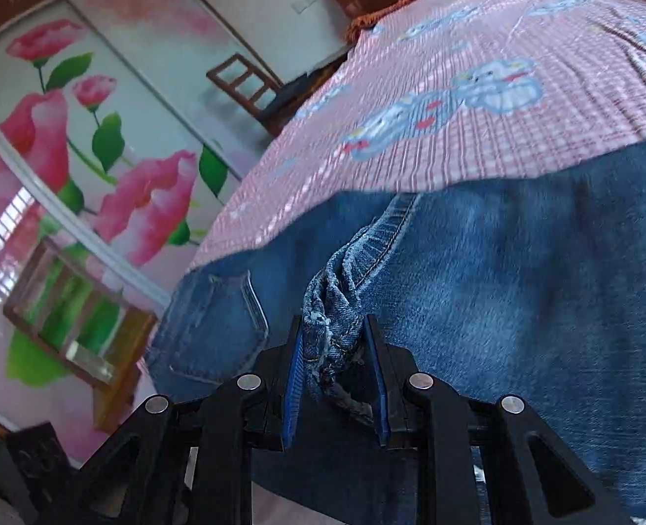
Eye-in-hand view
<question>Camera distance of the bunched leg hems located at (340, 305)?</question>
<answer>13.0 cm</answer>
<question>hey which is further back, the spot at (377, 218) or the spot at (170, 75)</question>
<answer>The spot at (170, 75)</answer>
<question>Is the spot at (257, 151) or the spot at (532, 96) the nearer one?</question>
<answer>The spot at (532, 96)</answer>
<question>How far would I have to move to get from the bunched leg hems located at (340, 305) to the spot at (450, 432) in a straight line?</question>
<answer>7.9 cm</answer>
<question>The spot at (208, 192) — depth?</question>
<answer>148.3 cm</answer>
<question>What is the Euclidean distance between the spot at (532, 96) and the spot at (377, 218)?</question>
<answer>21.6 cm</answer>
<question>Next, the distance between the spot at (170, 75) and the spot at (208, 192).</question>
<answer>74.0 cm</answer>
